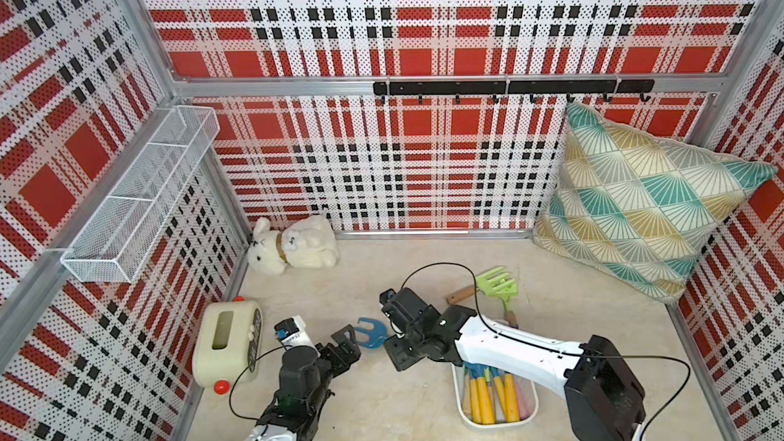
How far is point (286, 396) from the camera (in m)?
0.672
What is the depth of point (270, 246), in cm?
109.6
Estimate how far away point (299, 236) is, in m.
1.079
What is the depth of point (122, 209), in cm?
73.4
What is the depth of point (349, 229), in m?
1.287
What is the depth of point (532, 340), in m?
0.576
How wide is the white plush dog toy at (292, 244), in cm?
12.6
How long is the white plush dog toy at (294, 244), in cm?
23.3
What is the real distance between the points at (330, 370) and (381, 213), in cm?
59.8
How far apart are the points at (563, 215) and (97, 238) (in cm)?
96.6
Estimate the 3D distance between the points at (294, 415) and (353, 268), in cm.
53.7
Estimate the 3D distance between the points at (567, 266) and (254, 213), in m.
0.911
